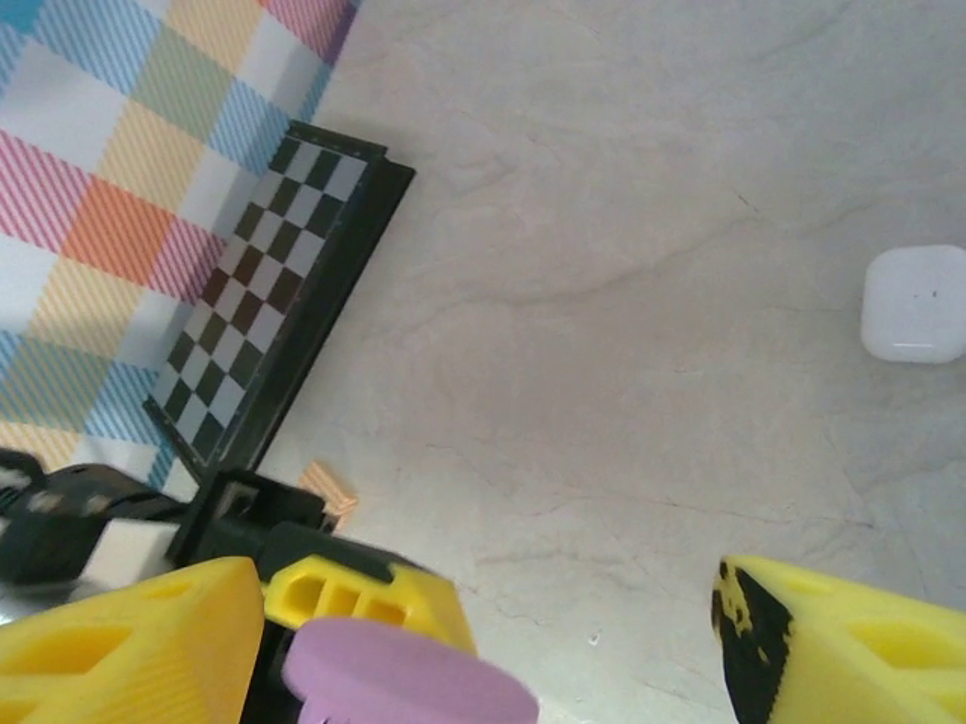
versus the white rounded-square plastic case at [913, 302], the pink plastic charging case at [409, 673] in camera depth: closer
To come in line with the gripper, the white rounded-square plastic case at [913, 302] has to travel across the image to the left.
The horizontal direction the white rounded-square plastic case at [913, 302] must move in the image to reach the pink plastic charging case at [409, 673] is left.
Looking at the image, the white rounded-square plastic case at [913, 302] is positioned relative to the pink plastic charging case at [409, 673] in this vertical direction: up.
